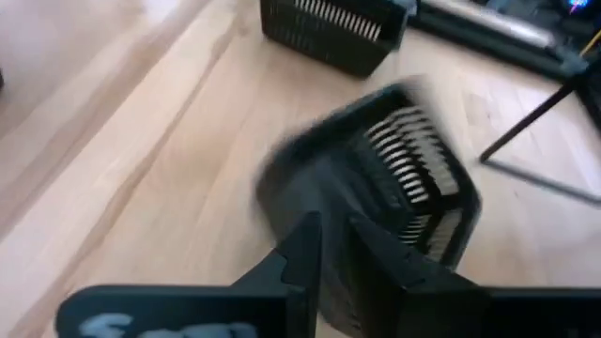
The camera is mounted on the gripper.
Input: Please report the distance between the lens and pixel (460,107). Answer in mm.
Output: 366
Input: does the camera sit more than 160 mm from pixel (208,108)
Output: Yes
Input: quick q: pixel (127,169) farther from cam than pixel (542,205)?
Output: No
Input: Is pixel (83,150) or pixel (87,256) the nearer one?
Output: pixel (87,256)
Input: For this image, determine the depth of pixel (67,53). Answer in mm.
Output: 257
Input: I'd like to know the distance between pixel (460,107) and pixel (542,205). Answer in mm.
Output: 138
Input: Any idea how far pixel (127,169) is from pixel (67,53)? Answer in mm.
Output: 136
